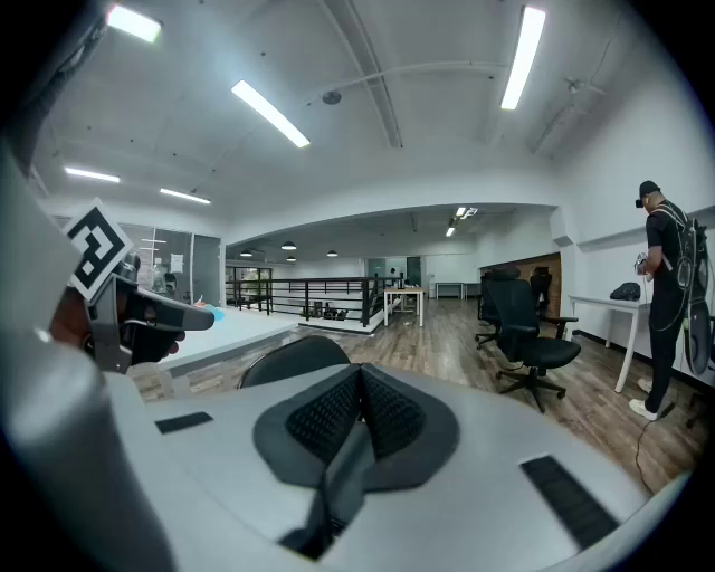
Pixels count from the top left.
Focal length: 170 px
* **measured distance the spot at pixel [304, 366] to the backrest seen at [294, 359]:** 4.0 cm
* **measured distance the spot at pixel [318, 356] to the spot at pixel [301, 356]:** 7.1 cm
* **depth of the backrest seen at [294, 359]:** 43.1 cm
